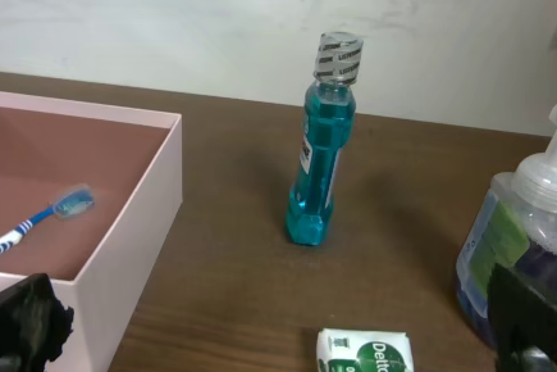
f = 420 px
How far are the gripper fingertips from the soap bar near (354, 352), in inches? 7.1 in
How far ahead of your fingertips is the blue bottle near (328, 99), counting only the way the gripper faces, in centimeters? 21.4 cm
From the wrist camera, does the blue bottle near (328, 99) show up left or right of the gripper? right
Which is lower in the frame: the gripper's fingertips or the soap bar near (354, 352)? the soap bar near (354, 352)
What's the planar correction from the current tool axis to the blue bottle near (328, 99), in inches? right 2.0 in and down 1.0 in
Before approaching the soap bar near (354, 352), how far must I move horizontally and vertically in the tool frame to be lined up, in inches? right 2.3 in and down 5.5 in
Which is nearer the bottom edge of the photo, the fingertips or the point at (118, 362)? the point at (118, 362)
